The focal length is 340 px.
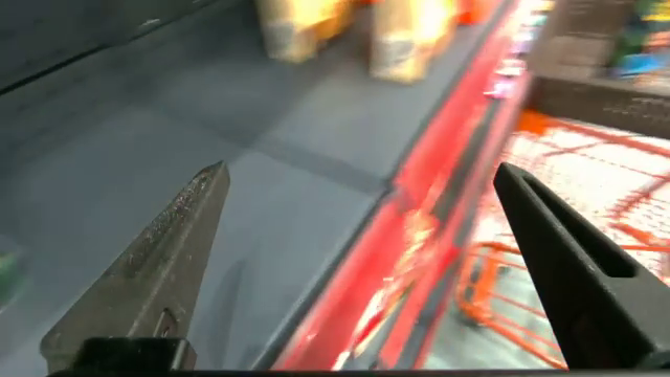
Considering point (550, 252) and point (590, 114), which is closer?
point (550, 252)

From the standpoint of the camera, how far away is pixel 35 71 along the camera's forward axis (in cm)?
27.6

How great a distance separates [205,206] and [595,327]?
4.11 inches

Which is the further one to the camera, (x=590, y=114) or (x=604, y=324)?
(x=590, y=114)

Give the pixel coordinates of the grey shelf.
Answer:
[274,215]

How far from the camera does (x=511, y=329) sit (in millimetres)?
986

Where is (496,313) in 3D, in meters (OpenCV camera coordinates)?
(0.482, 0.366, 1.010)

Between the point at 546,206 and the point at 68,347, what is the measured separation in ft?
0.40

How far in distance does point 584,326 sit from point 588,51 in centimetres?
75.7

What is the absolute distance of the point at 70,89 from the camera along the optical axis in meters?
0.30

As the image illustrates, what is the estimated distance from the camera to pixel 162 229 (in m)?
0.09

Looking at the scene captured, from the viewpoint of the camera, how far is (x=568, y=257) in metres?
0.09

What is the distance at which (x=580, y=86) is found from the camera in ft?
1.62

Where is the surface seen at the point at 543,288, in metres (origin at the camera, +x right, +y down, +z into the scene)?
(0.059, 0.028, 0.095)

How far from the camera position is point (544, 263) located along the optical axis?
0.310ft

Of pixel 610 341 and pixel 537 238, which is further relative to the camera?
pixel 537 238

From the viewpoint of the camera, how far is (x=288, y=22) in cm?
36.3

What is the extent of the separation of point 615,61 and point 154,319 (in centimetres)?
82.4
